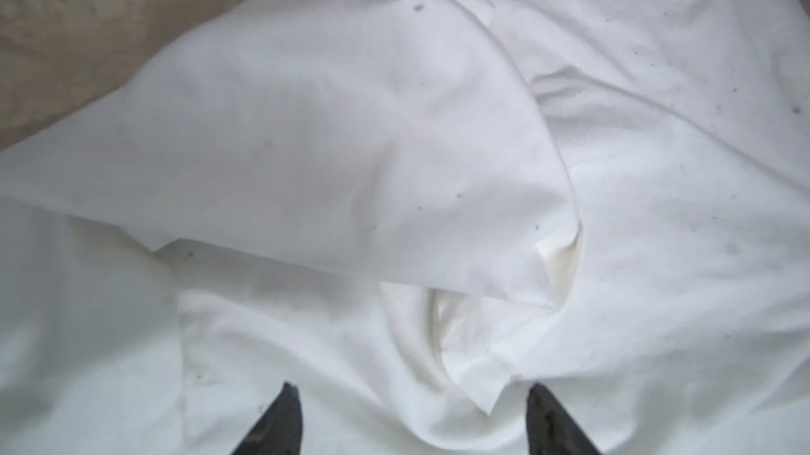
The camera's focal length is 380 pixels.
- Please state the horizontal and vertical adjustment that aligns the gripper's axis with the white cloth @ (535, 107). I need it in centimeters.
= 6.3 right / 3.4 up
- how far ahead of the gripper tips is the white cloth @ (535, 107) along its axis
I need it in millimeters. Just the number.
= 124
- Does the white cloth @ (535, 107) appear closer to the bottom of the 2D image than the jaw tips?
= no
